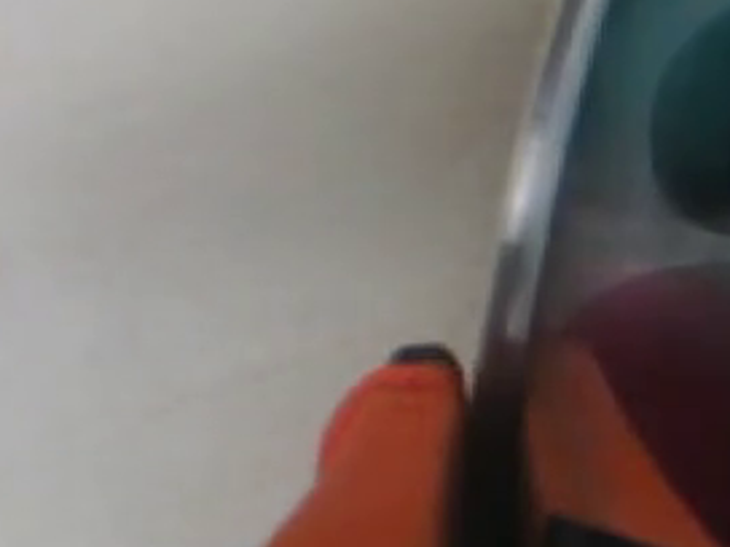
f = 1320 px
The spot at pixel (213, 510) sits 202 millimetres from the camera.
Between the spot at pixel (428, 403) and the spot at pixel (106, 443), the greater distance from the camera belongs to the spot at pixel (106, 443).
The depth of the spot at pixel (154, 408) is 194 millimetres.
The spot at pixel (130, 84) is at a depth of 181 millimetres.
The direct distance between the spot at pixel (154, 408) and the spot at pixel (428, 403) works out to 96 millimetres.
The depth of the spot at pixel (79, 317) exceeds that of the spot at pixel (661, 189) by 51 millimetres.
